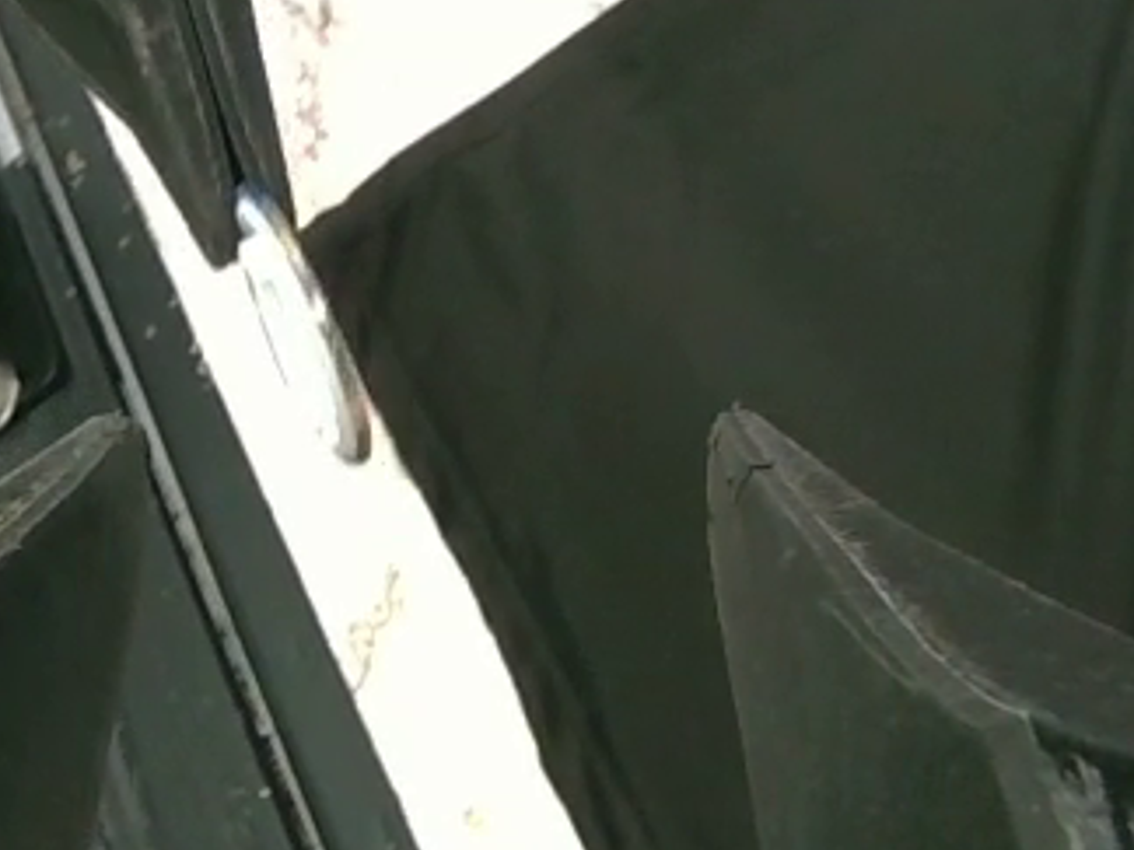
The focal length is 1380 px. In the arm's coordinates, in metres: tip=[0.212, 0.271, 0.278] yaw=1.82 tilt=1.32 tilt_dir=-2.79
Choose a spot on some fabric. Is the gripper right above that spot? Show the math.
Fabric: pixel (1104, 159)
Going straight down, the gripper lands at: (825, 704)
Offset right in the picture ≈ 0.096 m
Offset up in the picture ≈ 0.143 m
Picture right, in the arm's axes = (cos(yaw), sin(yaw)) = (cos(1.82), sin(1.82)) = (-0.247, 0.969)
Picture up, in the arm's axes = (-sin(yaw), cos(yaw)) = (-0.969, -0.247)
Move = offset right * picture right + offset up * picture up = 0.096 * (-0.247, 0.969) + 0.143 * (-0.969, -0.247) = (-0.162, 0.058) m
Goal = tip + move = (0.212, 0.271) + (-0.162, 0.058) = (0.050, 0.329) m
Length of the move = sqrt((-0.162)^2 + 0.058^2) = 0.172 m
Lined up (within 0.02 m)? 0.172 >= 0.02, so no
